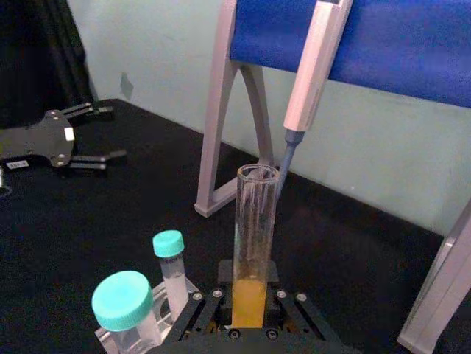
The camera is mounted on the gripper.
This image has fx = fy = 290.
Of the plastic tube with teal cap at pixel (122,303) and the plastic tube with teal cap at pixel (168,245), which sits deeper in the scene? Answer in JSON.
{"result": "plastic tube with teal cap at pixel (168,245)"}
